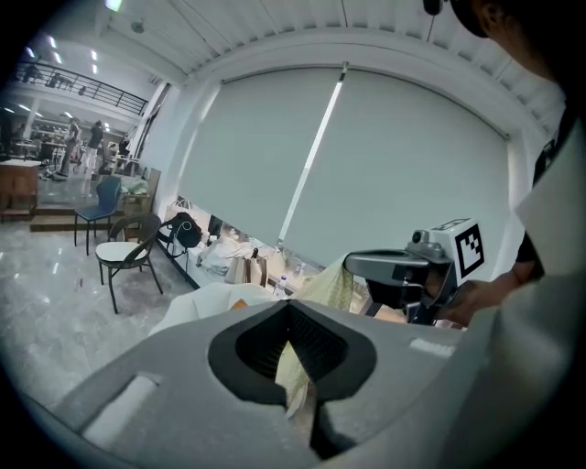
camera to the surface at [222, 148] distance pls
Around 50.4 in.
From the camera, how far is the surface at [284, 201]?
It's roughly 40.9 in from the lens.
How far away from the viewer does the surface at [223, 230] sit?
The surface at [223, 230] sits about 62.8 in away.
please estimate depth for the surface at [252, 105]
Somewhere near 45.1 in.
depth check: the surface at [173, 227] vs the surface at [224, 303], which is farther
I think the surface at [173, 227].
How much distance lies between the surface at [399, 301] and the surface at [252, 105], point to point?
72.7 in or so.
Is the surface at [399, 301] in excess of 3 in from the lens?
yep
